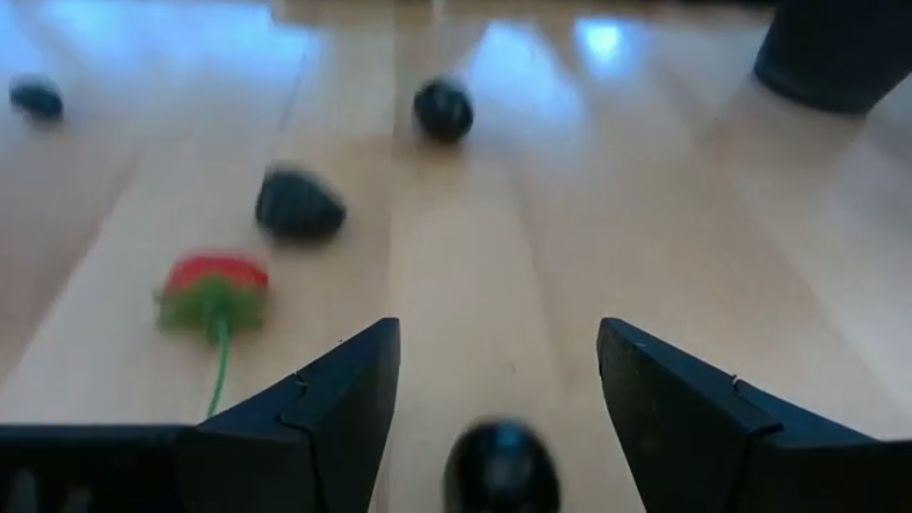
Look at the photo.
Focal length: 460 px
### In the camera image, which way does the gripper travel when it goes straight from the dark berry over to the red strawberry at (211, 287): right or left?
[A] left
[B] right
A

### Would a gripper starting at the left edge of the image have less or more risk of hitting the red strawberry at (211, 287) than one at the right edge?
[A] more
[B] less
A

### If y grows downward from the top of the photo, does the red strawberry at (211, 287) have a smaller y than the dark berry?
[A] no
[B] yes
B

